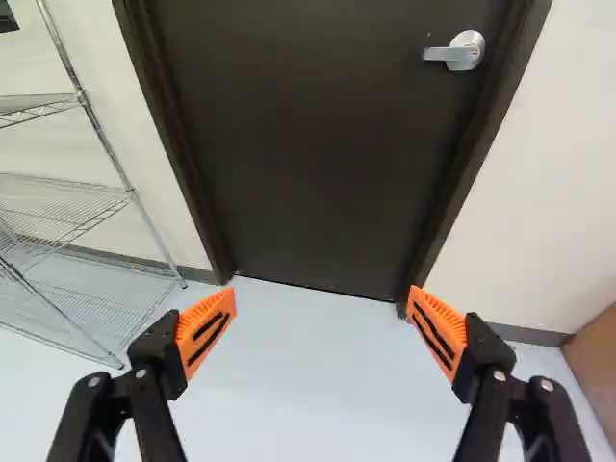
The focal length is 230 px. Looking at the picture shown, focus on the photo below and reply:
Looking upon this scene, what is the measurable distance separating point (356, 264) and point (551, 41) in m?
0.894

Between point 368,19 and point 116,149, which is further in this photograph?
point 116,149

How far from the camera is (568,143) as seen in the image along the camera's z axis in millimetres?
591

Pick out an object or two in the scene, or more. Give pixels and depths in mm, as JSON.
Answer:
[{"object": "door", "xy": [308, 144], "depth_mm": 770}, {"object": "handle", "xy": [461, 50], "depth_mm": 530}]

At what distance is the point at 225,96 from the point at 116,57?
13.79 inches

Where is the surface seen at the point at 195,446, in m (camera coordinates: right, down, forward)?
(-0.396, 0.676, 0.743)

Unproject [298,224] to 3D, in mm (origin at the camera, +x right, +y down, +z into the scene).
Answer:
(-76, -71, 1008)

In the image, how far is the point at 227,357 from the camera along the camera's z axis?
96.9cm

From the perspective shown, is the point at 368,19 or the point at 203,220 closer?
the point at 368,19

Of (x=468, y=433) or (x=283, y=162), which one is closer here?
(x=468, y=433)

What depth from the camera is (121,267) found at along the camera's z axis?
1.342 metres

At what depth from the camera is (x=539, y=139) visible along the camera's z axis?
0.596 metres

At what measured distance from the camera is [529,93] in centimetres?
54.6

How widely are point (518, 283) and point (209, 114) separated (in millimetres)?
1330

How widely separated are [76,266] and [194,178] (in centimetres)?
109.1

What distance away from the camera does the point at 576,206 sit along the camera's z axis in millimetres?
690

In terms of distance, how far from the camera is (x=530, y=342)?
3.475 ft

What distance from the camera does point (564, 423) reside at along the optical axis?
0.270 ft
